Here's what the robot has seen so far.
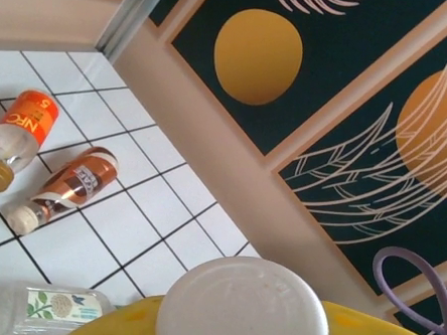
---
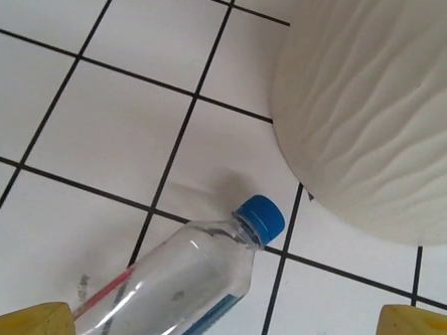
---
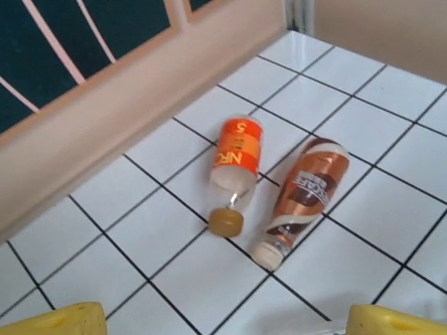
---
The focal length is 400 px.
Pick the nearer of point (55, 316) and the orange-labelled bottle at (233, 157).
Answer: point (55, 316)
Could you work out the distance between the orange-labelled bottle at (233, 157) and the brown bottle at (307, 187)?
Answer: about 9.7 cm
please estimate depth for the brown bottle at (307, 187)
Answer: about 44.1 cm
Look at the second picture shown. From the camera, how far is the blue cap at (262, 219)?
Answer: about 25.0 cm
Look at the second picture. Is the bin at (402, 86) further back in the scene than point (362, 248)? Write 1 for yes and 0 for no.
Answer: 0
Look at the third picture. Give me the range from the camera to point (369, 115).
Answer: about 57.3 cm
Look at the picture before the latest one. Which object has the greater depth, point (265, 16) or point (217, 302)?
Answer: point (265, 16)
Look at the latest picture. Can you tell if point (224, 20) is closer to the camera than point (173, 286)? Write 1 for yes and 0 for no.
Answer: 0
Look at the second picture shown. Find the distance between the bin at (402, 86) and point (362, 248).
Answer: about 16.5 cm
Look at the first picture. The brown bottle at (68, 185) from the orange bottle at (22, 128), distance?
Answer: about 9.1 cm
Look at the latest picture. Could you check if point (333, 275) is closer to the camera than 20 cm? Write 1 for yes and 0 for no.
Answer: 0
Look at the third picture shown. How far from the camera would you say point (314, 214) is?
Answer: about 44.4 cm
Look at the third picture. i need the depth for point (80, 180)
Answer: about 58.9 cm
